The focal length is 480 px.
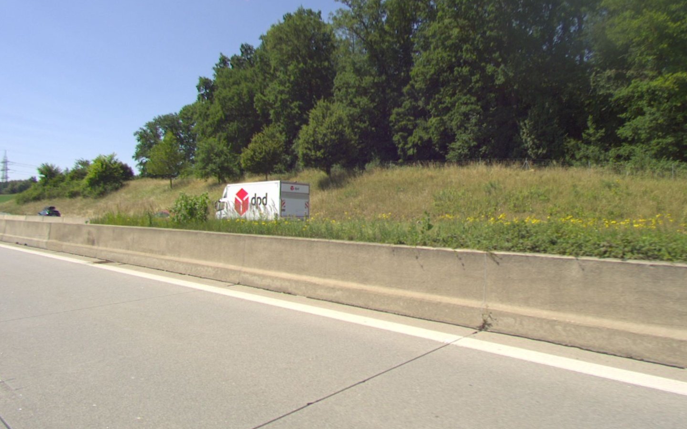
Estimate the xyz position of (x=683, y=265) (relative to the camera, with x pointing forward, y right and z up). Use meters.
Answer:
(4.26, 3.14, -0.46)

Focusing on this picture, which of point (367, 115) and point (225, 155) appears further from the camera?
point (225, 155)

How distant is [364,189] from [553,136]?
19.0 meters

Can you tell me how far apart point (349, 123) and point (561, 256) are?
56.9 meters

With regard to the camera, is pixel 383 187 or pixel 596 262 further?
pixel 383 187

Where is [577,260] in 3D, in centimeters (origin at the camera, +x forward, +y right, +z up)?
(495, 248, -47)

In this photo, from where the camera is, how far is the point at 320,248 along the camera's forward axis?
302 inches

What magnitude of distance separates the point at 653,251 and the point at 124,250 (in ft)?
39.5

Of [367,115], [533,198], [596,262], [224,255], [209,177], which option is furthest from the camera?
[209,177]

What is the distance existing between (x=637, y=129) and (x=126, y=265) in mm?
41976

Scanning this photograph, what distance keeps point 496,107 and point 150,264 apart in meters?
48.1

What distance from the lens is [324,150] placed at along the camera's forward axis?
4946 cm

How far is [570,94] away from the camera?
49.7 m

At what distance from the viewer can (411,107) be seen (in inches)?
2308

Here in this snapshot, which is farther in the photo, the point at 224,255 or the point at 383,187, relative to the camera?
the point at 383,187

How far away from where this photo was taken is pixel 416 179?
4287 cm

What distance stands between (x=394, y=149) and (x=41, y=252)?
51631 mm

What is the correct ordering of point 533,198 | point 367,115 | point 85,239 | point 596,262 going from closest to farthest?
point 596,262, point 85,239, point 533,198, point 367,115

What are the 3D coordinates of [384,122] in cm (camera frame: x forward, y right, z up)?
(6185, 537, 1171)

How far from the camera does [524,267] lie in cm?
532

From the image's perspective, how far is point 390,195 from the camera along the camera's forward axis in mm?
41883

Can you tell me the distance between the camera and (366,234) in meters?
7.35

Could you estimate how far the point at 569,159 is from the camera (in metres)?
43.3
